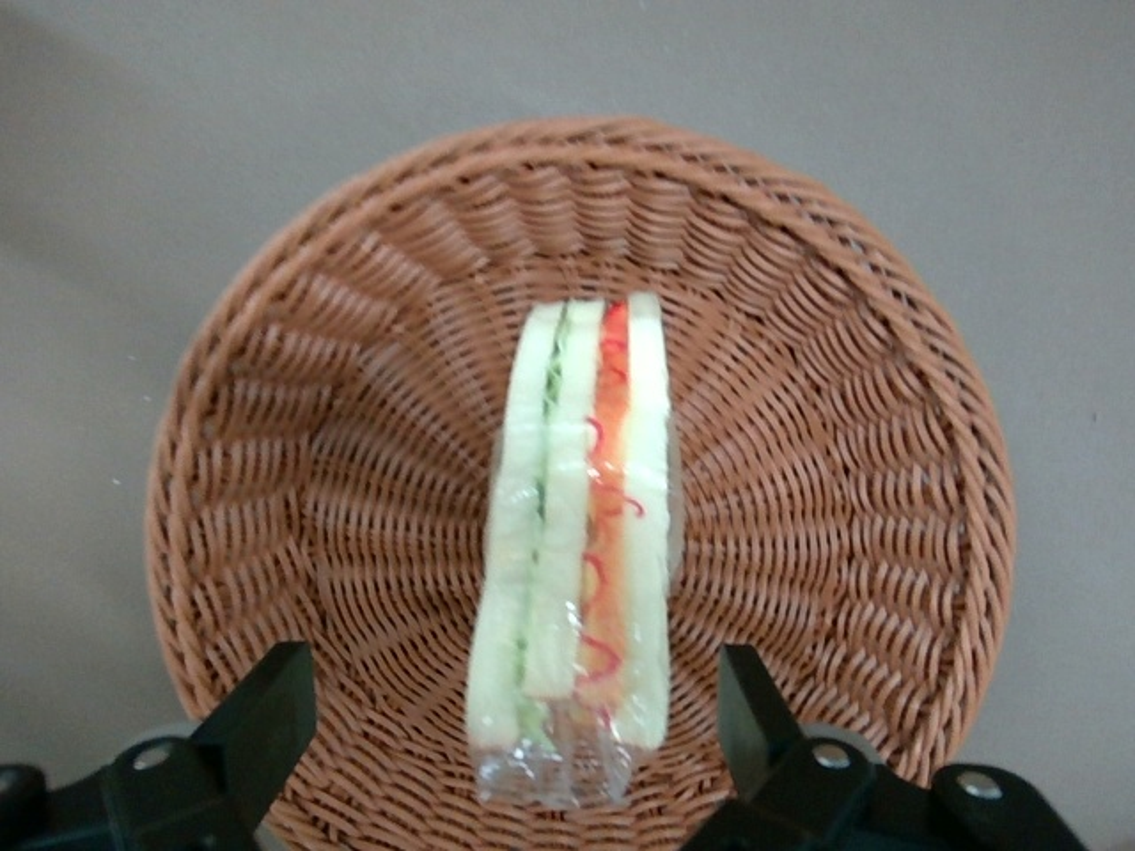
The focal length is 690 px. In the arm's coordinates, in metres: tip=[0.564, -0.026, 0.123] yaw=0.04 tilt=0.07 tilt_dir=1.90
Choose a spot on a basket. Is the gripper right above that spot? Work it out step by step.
Basket: pixel (834, 515)
Going straight down, the gripper lands at: (521, 654)
Gap right in the image ≈ 0.114 m
Gap up in the image ≈ 0.008 m
Image right, in the arm's axes = (cos(yaw), sin(yaw)) = (cos(0.04), sin(0.04)) = (0.999, 0.040)
Image up, in the arm's axes = (-sin(yaw), cos(yaw)) = (-0.040, 0.999)
Move = gap right × image right + gap up × image up = 0.114 × (0.999, 0.040) + 0.008 × (-0.040, 0.999) = (0.114, 0.013) m
Goal = tip + move = (0.564, -0.026) + (0.114, 0.013) = (0.678, -0.013) m
Length of the move = √(0.114² + 0.013²) = 0.115 m
Lined up (within 0.02 m)? 0.115 ≥ 0.02, so no
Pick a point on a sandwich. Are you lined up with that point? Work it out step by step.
Sandwich: pixel (579, 532)
Going straight down, the gripper lands at: (521, 654)
Gap right in the image ≈ 0.014 m
Gap up in the image ≈ 0.025 m
Image right, in the arm's axes = (cos(yaw), sin(yaw)) = (cos(0.04), sin(0.04)) = (0.999, 0.040)
Image up, in the arm's axes = (-sin(yaw), cos(yaw)) = (-0.040, 0.999)
Move = gap right × image right + gap up × image up = 0.014 × (0.999, 0.040) + 0.025 × (-0.040, 0.999) = (0.013, 0.026) m
Goal = tip + move = (0.564, -0.026) + (0.013, 0.026) = (0.577, 0.000) m
Length of the move = √(0.013² + 0.026²) = 0.029 m
Lined up (within 0.02 m)? 0.029 ≥ 0.02, so no
